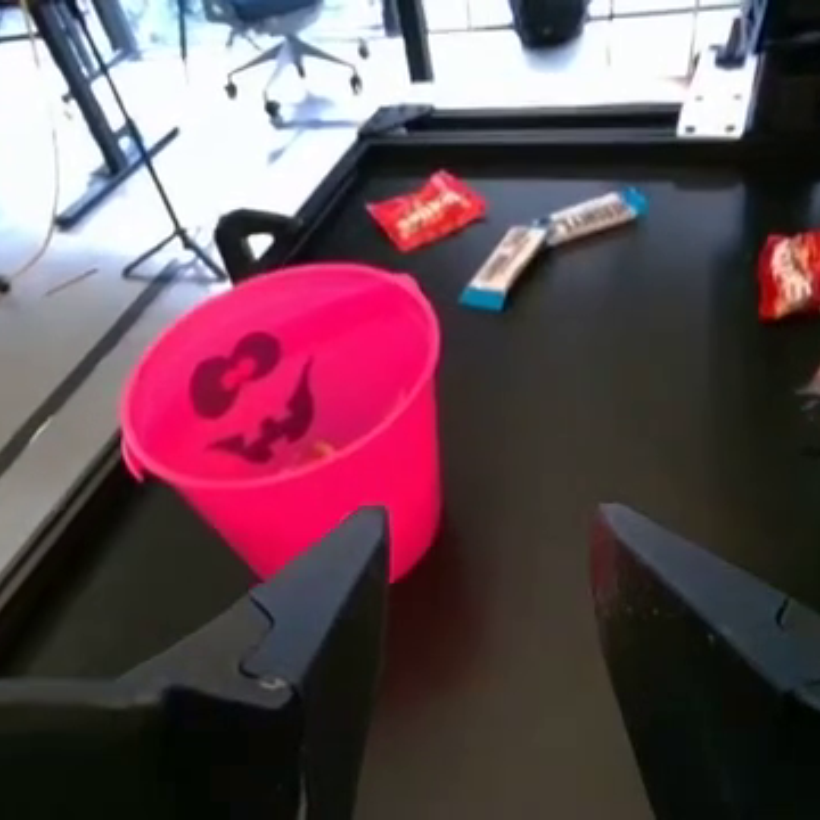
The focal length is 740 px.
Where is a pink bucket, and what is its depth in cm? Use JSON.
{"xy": [285, 411], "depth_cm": 42.5}
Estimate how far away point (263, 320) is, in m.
0.392
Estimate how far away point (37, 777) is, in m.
0.035
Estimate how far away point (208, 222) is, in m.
2.526
